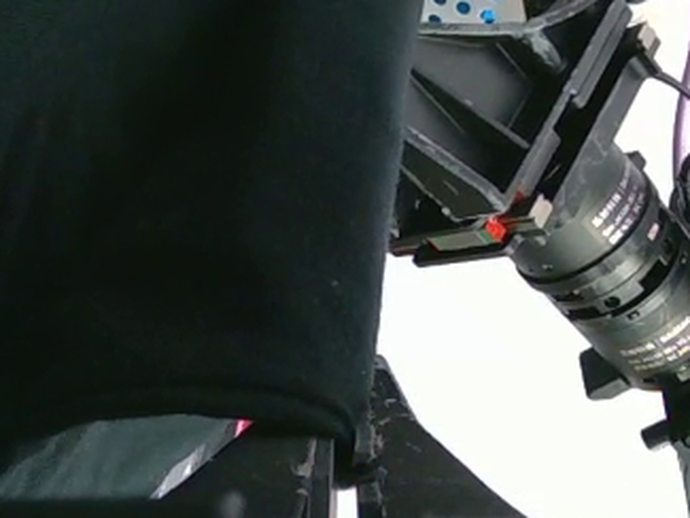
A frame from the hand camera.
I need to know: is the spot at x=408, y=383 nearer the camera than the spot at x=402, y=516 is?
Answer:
No
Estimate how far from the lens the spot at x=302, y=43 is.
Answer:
6.3 inches
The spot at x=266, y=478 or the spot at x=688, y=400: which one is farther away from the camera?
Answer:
The spot at x=688, y=400
